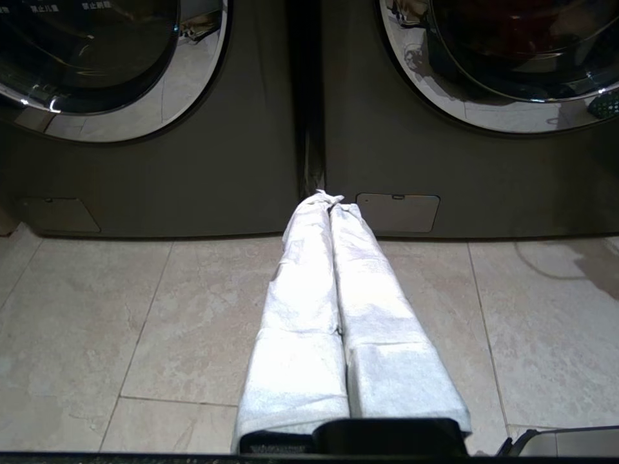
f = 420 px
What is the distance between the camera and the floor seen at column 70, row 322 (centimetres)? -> I'd say 84 cm.
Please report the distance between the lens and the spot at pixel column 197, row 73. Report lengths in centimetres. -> I'd estimate 64 cm.
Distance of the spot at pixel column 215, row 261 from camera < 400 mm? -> no
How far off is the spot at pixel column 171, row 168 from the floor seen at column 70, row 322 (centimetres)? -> approx 39 cm
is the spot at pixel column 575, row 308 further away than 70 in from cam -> no
